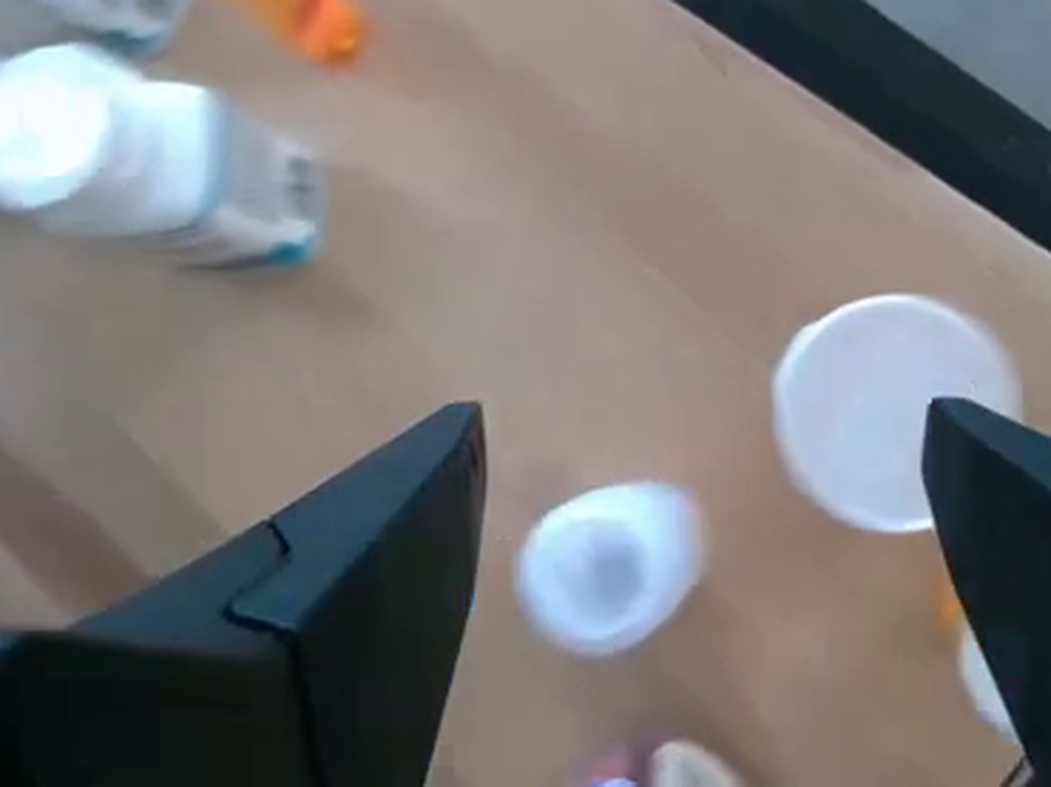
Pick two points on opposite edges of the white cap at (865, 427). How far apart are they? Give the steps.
Real span ≈ 4.5 cm
Endpoints: (812, 496), (956, 313)
Apparent span = √((956 − 812)² + (496 − 313)²) = 233 px
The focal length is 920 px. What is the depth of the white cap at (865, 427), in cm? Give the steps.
Distance from the camera = focal length × real span / apparent span = 920 × 4.5 / 233 = 17.8 cm
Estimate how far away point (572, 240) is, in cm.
26.5
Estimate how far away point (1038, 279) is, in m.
0.240
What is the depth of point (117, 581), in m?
0.433
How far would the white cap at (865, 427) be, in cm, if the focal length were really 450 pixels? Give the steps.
Distance from the camera = focal length × real span / apparent span = 450 × 4.5 / 233 = 8.7 cm
